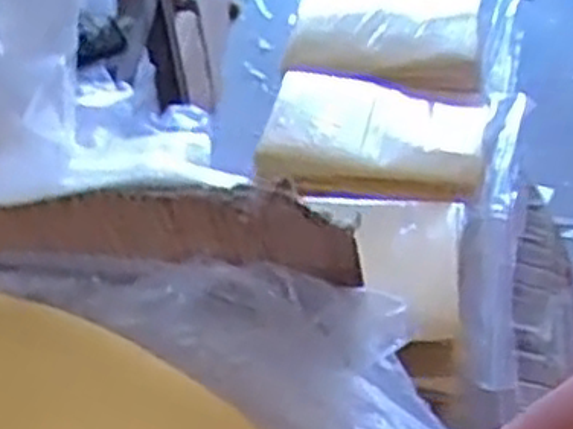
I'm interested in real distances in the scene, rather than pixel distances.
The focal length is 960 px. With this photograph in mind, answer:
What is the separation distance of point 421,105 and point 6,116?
20.22 inches

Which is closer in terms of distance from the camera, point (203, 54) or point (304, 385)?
point (304, 385)

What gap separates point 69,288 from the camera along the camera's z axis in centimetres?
60.9

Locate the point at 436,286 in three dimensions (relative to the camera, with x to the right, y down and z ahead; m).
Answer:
(0.119, 0.057, 0.761)

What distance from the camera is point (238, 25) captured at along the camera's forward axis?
1.740 metres

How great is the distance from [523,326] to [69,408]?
59.9 centimetres

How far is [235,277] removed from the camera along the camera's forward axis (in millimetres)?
580

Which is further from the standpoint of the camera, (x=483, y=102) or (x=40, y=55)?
(x=483, y=102)

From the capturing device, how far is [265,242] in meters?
0.556

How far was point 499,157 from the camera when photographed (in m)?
0.903

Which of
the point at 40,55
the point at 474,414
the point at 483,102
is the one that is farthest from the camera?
the point at 483,102

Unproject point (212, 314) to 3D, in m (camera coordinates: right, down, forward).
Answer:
(-0.044, 0.060, 0.582)

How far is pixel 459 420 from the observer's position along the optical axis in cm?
75.9

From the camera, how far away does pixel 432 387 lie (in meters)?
0.750

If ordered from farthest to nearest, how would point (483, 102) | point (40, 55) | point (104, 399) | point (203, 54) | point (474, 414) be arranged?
point (203, 54) → point (483, 102) → point (474, 414) → point (104, 399) → point (40, 55)

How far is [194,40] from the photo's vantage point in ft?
4.689

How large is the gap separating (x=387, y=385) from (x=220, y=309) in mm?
110

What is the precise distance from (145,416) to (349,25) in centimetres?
61.0

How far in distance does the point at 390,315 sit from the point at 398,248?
7.39 inches

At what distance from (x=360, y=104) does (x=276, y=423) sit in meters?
0.468

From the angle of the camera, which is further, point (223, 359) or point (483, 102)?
point (483, 102)

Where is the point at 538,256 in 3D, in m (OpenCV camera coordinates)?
(0.288, 0.048, 1.089)

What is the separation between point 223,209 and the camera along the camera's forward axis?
0.539 m
